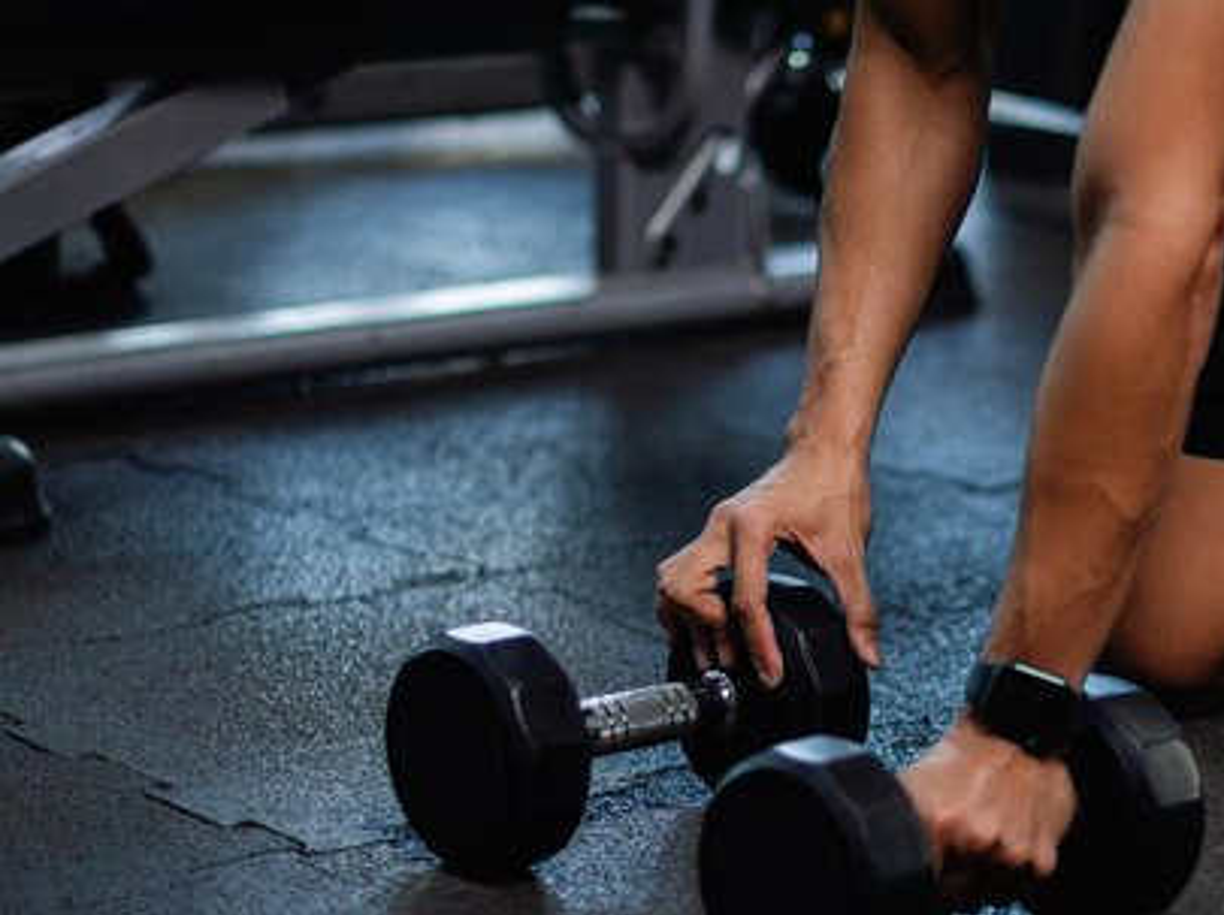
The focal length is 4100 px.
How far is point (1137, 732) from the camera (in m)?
2.324
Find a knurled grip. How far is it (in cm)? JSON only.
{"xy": [657, 714], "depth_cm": 248.6}
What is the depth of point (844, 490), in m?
2.539
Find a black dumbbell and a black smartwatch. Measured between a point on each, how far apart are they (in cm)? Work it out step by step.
Black dumbbell: pixel (874, 853), depth ≈ 216.7 cm
Black smartwatch: pixel (1023, 705), depth ≈ 228.7 cm
Gap in the image plane ≈ 11.1 cm
Depth gap = 228.7 - 216.7 = 12.0 cm
Total distance = √(gap in the image plane² + depth gap²) = √(11.1² + 12.0²) = 16.3 cm
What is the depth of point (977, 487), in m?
3.546
